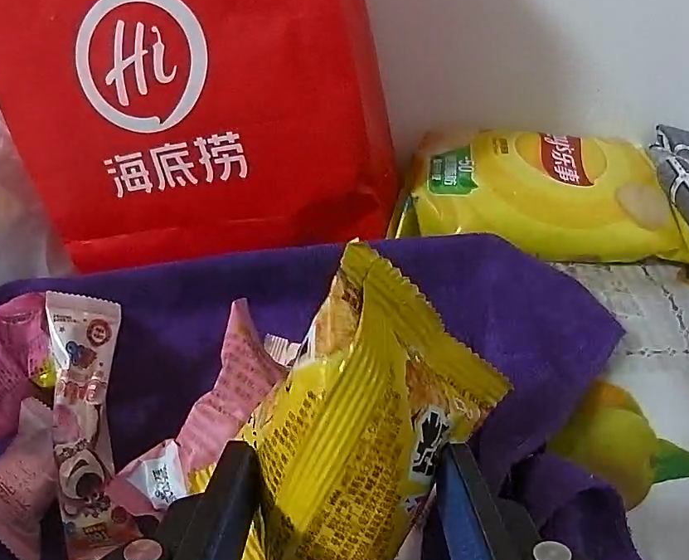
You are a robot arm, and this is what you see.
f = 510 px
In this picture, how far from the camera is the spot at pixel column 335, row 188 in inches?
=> 10.4
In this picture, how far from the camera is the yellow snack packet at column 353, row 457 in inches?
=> 3.8
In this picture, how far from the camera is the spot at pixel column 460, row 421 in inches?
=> 4.3
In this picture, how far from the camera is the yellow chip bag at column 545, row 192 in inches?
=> 10.8
